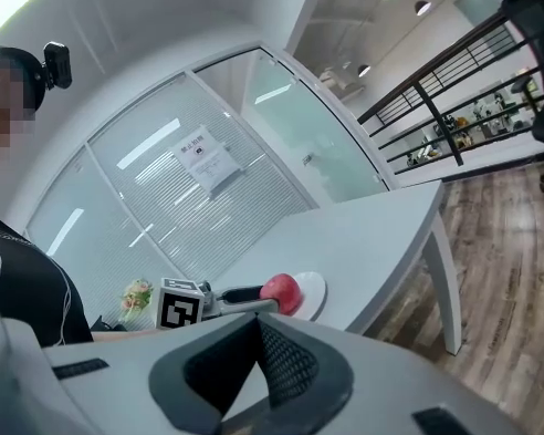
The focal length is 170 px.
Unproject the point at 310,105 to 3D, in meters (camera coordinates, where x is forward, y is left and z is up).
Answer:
(1.635, -0.417, 1.207)

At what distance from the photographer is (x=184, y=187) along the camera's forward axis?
44.42 inches

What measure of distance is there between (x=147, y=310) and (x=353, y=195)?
2082mm

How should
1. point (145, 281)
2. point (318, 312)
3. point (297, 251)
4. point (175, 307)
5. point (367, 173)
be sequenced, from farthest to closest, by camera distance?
point (367, 173), point (145, 281), point (297, 251), point (318, 312), point (175, 307)

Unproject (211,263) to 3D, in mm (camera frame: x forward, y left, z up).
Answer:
(1121, 432, -330)

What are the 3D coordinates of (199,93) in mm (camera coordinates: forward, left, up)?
(1232, 615, 1106)

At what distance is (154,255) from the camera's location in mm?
1020

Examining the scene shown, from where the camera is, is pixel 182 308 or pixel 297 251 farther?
pixel 297 251

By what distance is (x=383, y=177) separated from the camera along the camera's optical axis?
1.668 metres

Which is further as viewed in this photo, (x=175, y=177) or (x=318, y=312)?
(x=175, y=177)

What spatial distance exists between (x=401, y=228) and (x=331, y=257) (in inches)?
6.02

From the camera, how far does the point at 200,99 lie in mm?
1229

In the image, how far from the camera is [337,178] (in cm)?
181.9

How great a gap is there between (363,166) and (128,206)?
221.8cm

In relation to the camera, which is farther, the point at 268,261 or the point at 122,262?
the point at 122,262

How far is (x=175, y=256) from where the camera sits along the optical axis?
1060 mm

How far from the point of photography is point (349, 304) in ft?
0.677

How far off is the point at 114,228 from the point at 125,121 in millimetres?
921

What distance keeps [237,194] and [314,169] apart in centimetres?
99.9

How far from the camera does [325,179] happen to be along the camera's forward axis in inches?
72.86

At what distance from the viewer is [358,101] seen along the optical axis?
14.673ft

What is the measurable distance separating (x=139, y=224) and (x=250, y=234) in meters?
0.828

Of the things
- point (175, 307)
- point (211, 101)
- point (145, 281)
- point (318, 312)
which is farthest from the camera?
point (211, 101)
